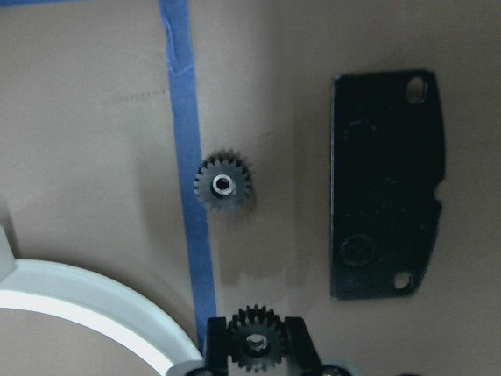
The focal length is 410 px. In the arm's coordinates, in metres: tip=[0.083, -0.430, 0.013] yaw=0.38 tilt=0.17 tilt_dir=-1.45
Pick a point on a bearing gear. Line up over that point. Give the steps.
Bearing gear: at (256, 347)
Where the gripper would land: (254, 342)
Error right in the picture ≈ 0.000 m
Error up in the picture ≈ 0.009 m
Picture right, in the arm's axes = (cos(yaw), sin(yaw)) = (cos(0.38), sin(0.38)) = (0.929, 0.371)
Picture up, in the arm's axes = (-sin(yaw), cos(yaw)) = (-0.371, 0.929)
Move = error right × picture right + error up × picture up = 0.000 × (0.929, 0.371) + 0.009 × (-0.371, 0.929) = (-0.003, 0.008) m
Target = tip + move = (0.083, -0.430) + (-0.003, 0.008) = (0.080, -0.422) m
Distance to move = √((-0.003)² + 0.008²) = 0.009 m
Lined up before moving (within 0.02 m)? 0.009 < 0.02, so yes
